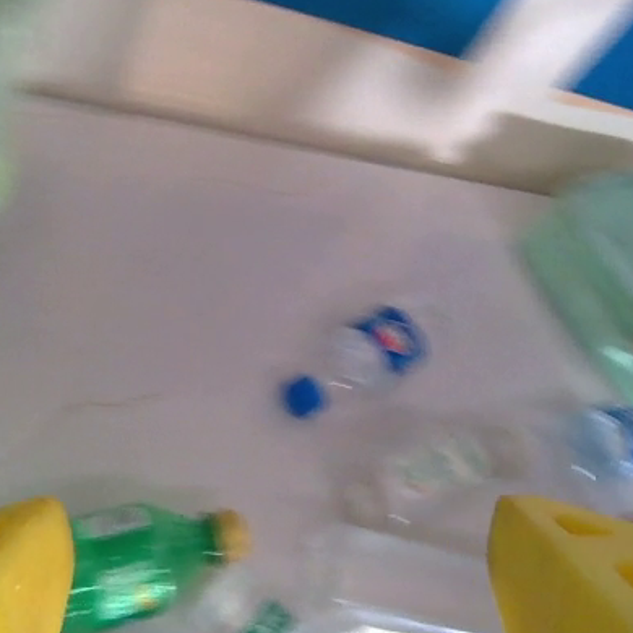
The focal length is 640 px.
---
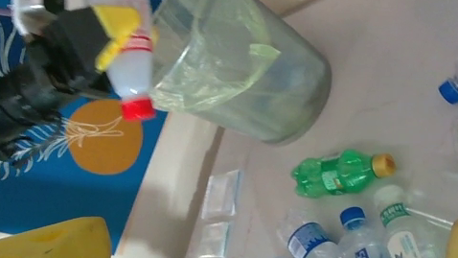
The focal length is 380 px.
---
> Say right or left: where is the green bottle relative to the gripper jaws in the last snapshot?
right
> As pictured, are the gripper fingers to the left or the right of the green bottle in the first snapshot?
right
